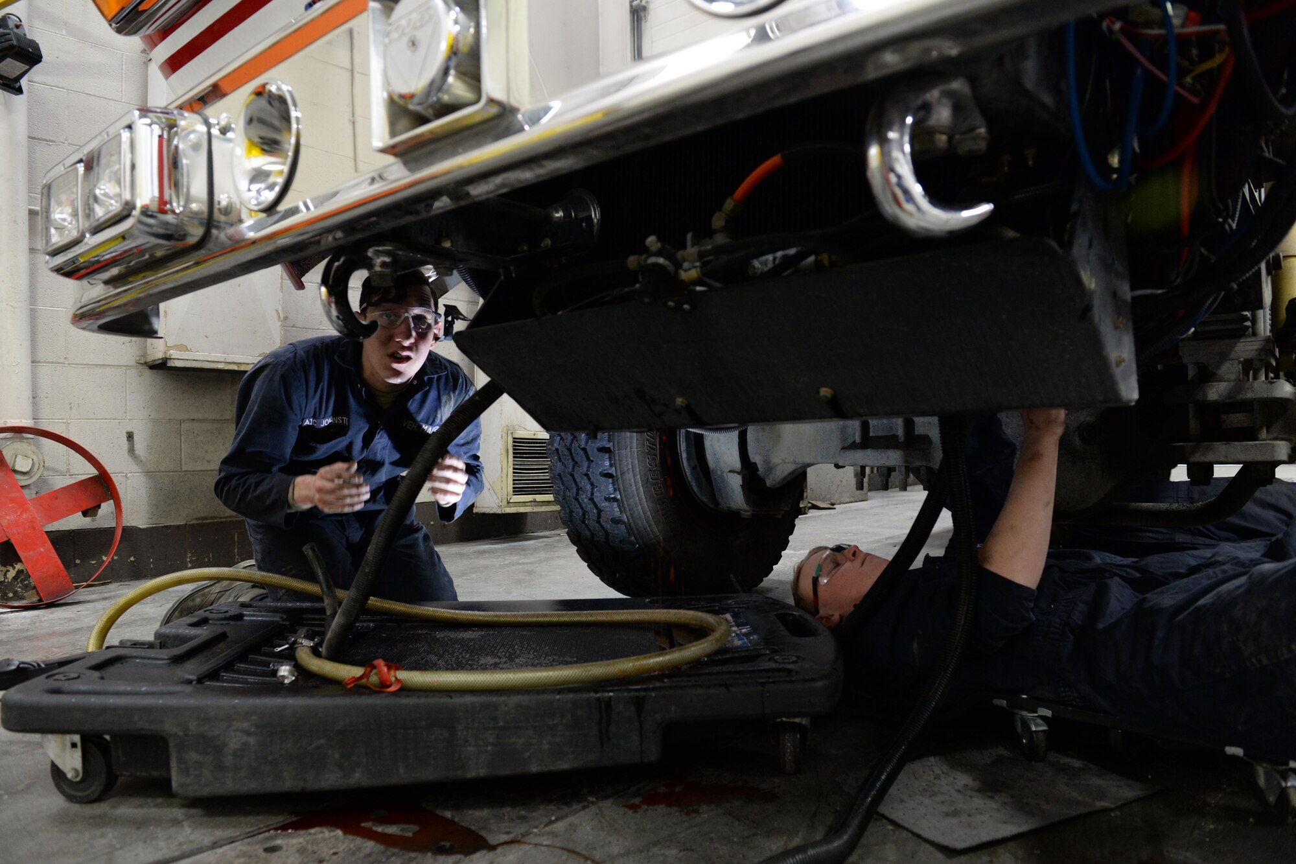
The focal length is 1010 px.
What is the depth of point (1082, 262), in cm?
93.9
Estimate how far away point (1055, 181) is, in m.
0.977
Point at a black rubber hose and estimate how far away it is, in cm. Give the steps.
Location: (936, 682)
Edge pixels: (834, 861), (959, 422)
Apparent span = √((959 − 834)² + (861 − 422)²) = 456 px
Physical span ≈ 58.8 cm
Distance from the camera = focal length × physical span / apparent span = 1010 × 58.8 / 456 = 130.2 cm
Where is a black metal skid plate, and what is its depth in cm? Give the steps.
Location: (828, 343)
Edge pixels: (470, 358), (1123, 322)
Apparent span = √((1123 − 470)² + (358 − 322)²) = 654 px
Physical span ≈ 71.8 cm
Distance from the camera = focal length × physical span / apparent span = 1010 × 71.8 / 654 = 110.9 cm
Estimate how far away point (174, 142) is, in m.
1.113
